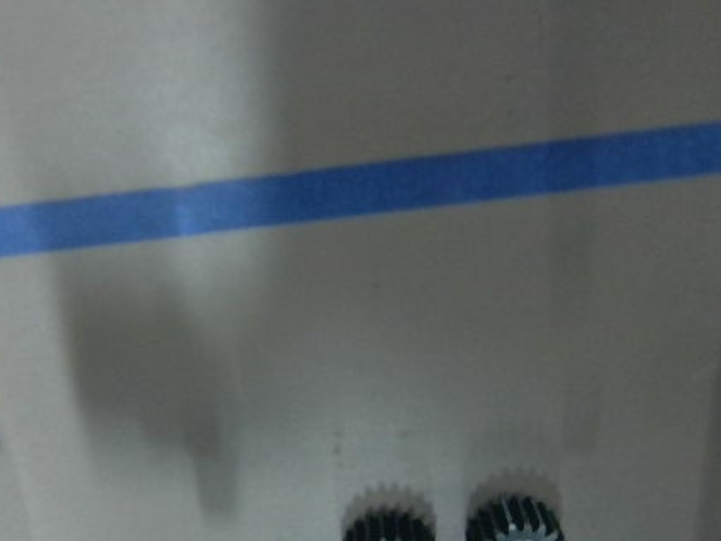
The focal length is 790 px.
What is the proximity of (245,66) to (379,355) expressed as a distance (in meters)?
0.06

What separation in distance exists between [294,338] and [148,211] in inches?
1.53

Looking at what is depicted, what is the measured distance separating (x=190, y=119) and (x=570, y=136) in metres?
0.07

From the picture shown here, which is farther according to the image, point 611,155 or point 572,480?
point 572,480

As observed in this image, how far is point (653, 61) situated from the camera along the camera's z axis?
148mm

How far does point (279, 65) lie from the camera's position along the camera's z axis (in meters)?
0.14

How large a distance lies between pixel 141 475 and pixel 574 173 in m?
0.11

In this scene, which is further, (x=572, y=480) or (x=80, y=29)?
(x=572, y=480)

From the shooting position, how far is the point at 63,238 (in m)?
0.15

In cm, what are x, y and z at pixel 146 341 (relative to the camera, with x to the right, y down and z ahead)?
(-4.4, 1.5, 16.1)

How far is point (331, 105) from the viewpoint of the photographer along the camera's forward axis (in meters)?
0.15

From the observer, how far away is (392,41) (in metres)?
0.14

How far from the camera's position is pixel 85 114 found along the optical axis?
14.6cm

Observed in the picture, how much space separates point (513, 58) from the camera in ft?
0.48

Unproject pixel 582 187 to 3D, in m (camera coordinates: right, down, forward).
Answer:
(0.043, -0.016, 0.154)

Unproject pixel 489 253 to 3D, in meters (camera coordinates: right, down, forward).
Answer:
(0.026, -0.003, 0.158)

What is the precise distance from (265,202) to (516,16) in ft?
0.19

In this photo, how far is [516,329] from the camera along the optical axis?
163mm

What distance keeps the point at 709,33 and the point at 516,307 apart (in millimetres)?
62

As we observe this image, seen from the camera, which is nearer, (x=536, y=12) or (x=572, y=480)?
(x=536, y=12)

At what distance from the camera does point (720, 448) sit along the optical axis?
17.3cm
